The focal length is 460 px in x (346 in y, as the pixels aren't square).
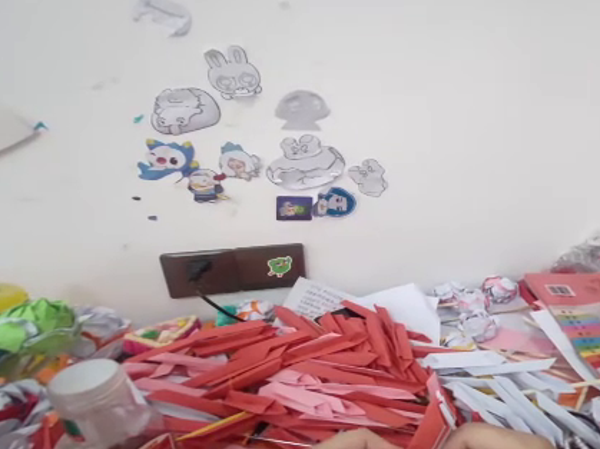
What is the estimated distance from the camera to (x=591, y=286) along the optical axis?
0.581 metres

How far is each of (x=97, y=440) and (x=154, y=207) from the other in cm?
32.6

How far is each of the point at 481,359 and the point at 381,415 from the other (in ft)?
0.444

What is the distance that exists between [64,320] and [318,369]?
0.250 m

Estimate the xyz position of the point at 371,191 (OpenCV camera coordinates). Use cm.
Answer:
(9.4, -5.8, 59.9)

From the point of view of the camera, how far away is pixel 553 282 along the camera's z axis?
0.591 metres

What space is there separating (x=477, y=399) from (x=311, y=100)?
463mm

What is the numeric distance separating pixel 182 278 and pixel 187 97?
0.986 feet

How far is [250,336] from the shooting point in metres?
0.589

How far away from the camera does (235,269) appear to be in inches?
25.90

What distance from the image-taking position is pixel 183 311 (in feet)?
2.234

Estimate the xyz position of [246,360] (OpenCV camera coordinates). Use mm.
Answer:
(-51, 196, 547)

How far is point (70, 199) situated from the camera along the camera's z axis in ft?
2.006

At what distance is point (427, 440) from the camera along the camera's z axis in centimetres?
26.4

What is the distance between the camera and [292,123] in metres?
0.553

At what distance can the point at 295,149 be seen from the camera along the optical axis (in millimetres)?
570

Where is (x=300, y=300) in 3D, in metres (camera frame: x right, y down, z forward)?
(0.007, 0.134, 0.638)
